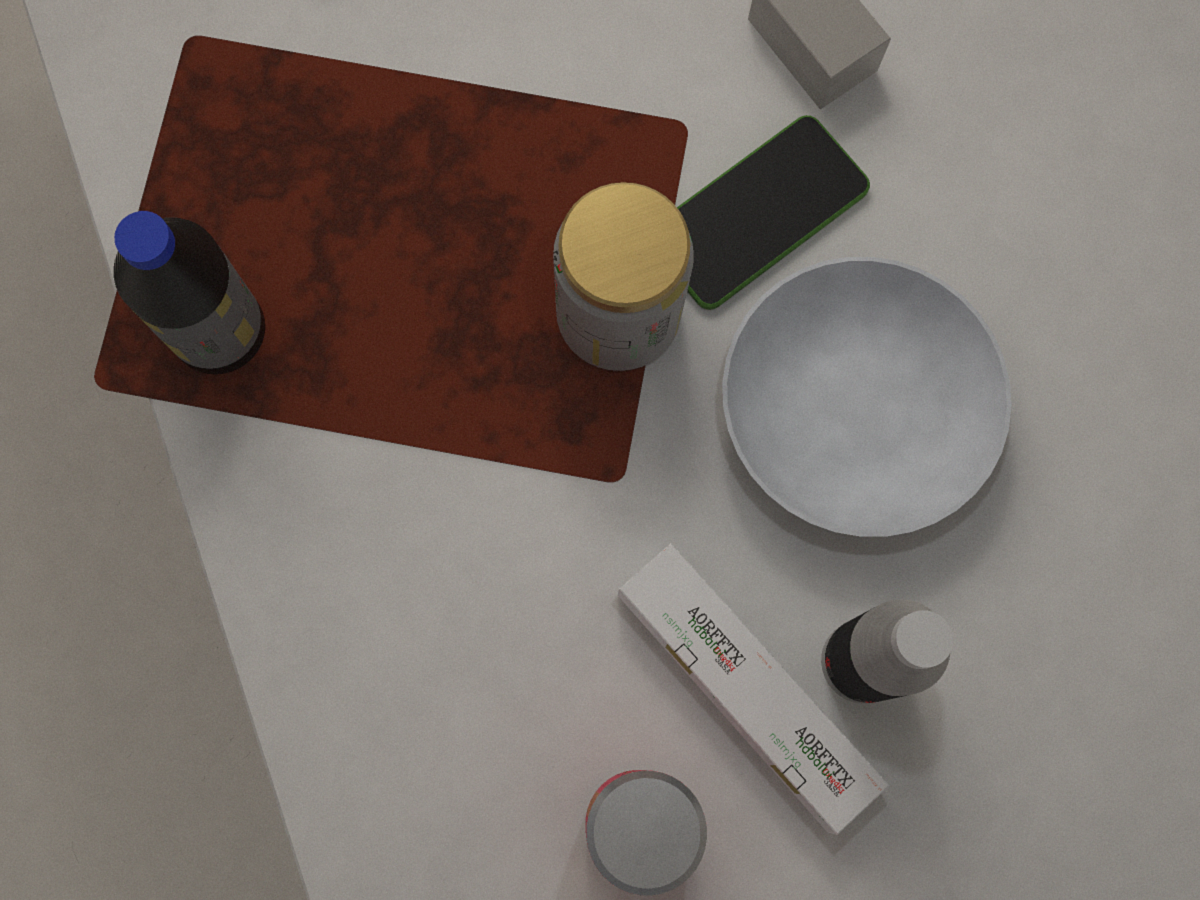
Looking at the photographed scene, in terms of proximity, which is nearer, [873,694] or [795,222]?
[873,694]

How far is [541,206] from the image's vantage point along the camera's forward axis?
0.983m

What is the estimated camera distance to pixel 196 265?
827 mm

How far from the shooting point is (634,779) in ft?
2.573

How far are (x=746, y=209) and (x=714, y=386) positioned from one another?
12.5 cm

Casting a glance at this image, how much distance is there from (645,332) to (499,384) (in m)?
0.126

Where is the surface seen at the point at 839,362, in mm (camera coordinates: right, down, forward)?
(160, -59, 959)

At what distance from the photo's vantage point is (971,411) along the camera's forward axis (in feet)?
3.071

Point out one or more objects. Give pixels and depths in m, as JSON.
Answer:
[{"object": "box", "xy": [752, 690], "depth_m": 0.880}, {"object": "jar", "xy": [621, 275], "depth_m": 0.834}]

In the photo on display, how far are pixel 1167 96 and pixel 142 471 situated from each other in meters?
1.204

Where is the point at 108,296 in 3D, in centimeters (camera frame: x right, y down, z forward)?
(-60.0, -18.7, 175.1)

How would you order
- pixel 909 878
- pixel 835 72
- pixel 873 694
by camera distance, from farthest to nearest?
pixel 835 72 > pixel 909 878 > pixel 873 694

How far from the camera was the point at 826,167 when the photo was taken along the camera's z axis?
984 mm

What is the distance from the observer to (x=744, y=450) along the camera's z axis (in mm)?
911

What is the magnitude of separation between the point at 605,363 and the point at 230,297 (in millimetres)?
241

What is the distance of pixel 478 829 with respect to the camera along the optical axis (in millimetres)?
895

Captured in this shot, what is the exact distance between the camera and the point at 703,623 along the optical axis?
888 millimetres

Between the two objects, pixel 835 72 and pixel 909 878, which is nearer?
pixel 909 878
